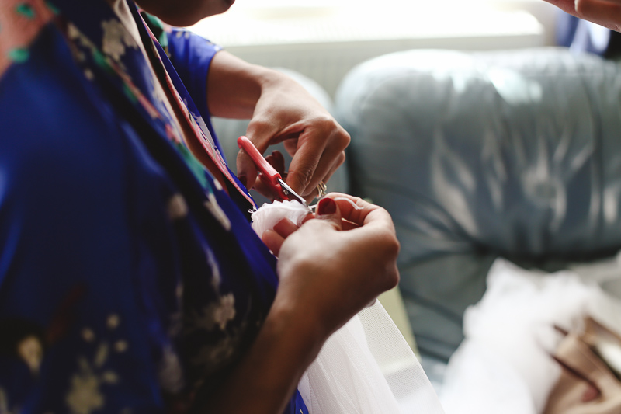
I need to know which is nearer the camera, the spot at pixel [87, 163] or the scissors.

The spot at pixel [87, 163].

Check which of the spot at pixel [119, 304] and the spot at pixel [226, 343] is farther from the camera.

The spot at pixel [226, 343].

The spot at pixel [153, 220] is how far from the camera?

330 millimeters.

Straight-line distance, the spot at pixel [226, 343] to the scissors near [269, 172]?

199 millimeters.

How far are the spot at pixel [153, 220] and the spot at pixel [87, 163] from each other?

45 millimeters.

